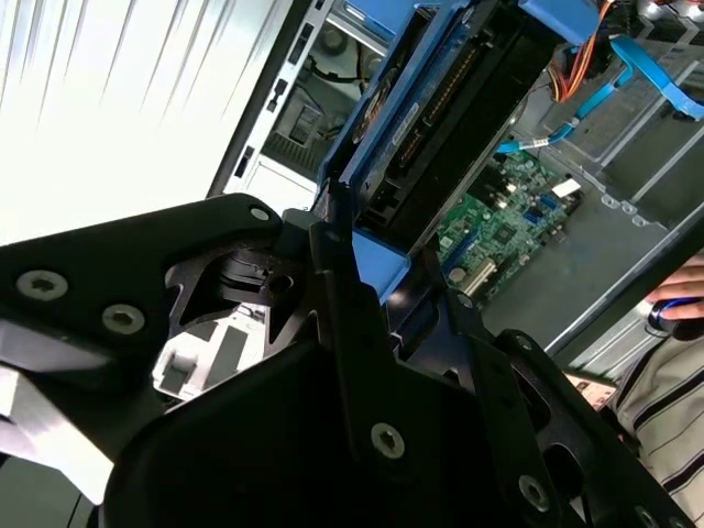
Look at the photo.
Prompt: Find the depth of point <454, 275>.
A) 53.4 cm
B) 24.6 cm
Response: A

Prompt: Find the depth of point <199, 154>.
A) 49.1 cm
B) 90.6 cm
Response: A

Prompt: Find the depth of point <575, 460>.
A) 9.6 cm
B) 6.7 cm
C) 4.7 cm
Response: A

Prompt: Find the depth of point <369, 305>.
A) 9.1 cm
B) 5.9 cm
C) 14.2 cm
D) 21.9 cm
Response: A

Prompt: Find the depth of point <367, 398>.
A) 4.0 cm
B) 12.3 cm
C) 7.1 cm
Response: C

